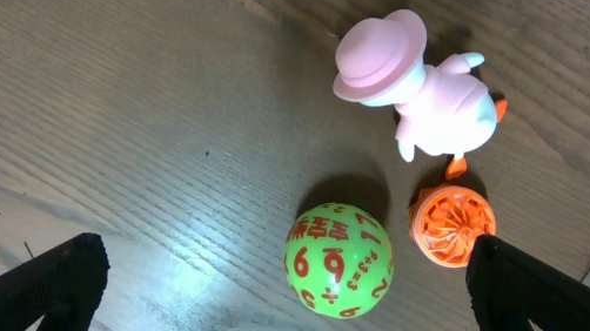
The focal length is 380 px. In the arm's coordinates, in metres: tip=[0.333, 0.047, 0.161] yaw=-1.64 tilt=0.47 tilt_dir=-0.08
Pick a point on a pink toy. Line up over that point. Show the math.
Pink toy: at (450, 113)
Where the gripper would land: (276, 171)
Error right in the picture ≈ 0.101 m
Error up in the picture ≈ 0.041 m
Picture right, in the arm's axes = (cos(yaw), sin(yaw)) = (cos(-1.64), sin(-1.64)) = (-0.069, -0.998)
Picture up, in the arm's axes = (-sin(yaw), cos(yaw)) = (0.998, -0.069)
Move = error right × picture right + error up × picture up = 0.101 × (-0.069, -0.998) + 0.041 × (0.998, -0.069) = (0.034, -0.104) m
Target = tip + move = (0.333, 0.047) + (0.034, -0.104) = (0.367, -0.057) m
Distance to move = √(0.034² + (-0.104)²) = 0.109 m
Lined up before moving (within 0.02 m)? 0.109 ≥ 0.02, so no
